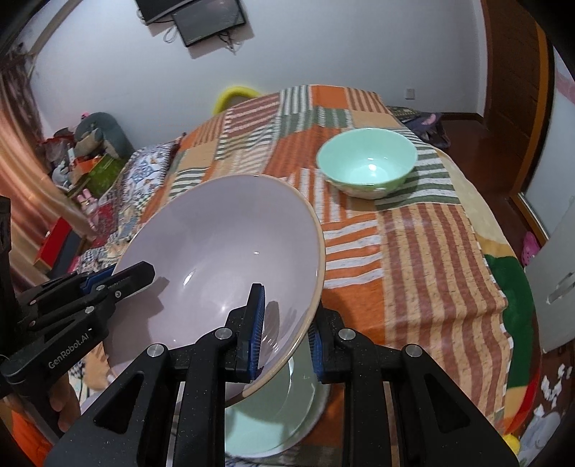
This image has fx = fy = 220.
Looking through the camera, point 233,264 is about 0.156 meters away.
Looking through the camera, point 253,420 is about 0.165 meters away.
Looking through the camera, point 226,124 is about 0.666 meters away.
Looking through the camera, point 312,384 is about 0.166 meters away.
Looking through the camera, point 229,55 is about 0.999 meters away.
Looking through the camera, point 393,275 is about 0.206 meters away.
